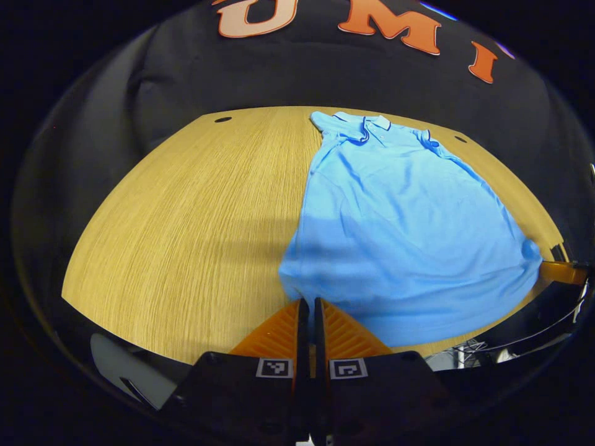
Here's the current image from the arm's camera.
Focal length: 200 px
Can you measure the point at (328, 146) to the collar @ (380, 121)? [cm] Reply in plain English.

Straight-line distance, the point at (328, 146) to the collar @ (380, 121): 27.8 cm.

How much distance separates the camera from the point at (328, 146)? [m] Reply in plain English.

The point at (328, 146) lies at roughly 0.325 m from the camera.

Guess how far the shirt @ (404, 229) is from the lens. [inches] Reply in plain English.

The shirt @ (404, 229) lies at roughly 7.9 in from the camera.

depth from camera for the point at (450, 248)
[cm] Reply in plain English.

From the lens, the point at (450, 248) is about 17.7 cm away.

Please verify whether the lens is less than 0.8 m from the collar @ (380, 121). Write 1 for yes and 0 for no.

1

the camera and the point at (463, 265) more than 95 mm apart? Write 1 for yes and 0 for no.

1

